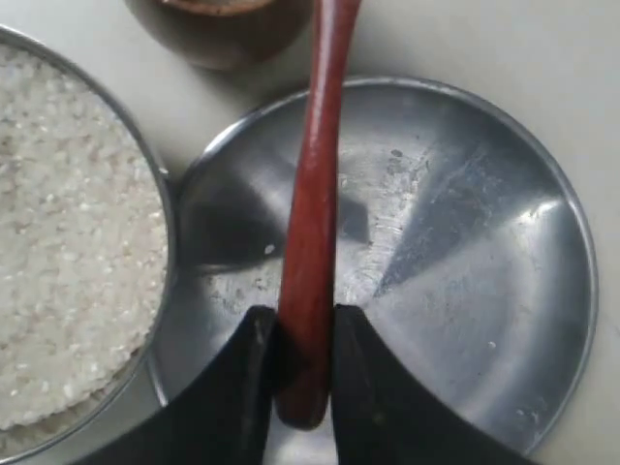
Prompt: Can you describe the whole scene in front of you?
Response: I see a light-coloured surface with a shiny metal plate in the middle, a round dish full of grains on the left, and part of a brown, rounded vessel at the top. My dark gripper fingers are at the bottom, holding something long and reddish-brown over the plate.

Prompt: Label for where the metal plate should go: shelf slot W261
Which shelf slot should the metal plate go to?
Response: Shelf slot W261

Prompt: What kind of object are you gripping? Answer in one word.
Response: Utensil

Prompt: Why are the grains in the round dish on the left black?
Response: The grains in the dish on the left are white, not black.

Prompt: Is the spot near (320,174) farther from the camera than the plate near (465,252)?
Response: no

